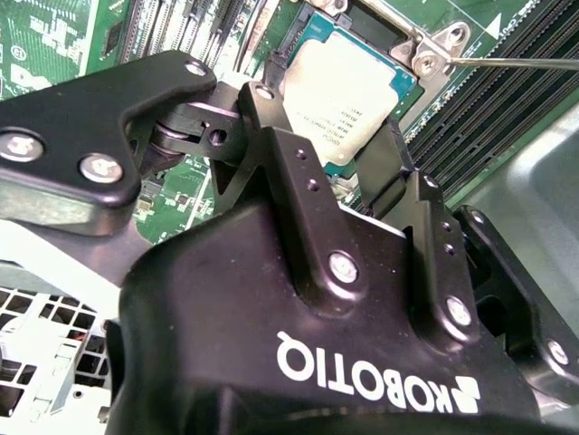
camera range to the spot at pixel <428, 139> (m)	0.158
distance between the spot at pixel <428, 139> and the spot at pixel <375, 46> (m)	0.049
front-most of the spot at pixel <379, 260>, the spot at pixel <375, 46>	spot at pixel <379, 260>
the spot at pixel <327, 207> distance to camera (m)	0.072
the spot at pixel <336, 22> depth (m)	0.123
